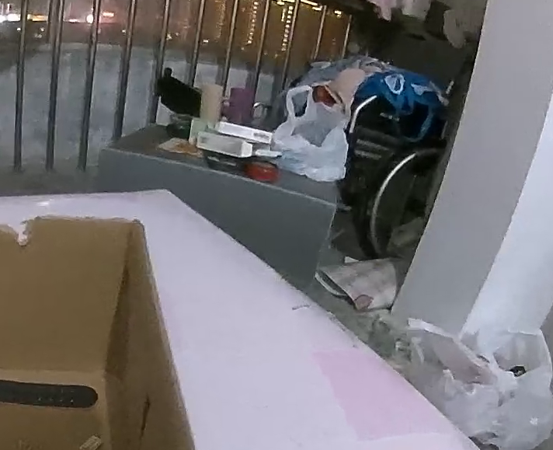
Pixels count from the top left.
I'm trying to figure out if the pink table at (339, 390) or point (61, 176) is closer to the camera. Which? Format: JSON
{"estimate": "pink table at (339, 390)"}

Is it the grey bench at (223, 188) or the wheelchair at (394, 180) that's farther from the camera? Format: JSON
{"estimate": "wheelchair"}

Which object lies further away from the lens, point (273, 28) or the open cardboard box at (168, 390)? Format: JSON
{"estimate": "point (273, 28)"}

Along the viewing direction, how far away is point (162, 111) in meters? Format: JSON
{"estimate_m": 2.08}

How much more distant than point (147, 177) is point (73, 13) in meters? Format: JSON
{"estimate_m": 0.69}

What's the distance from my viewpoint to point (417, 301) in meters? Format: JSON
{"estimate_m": 1.38}

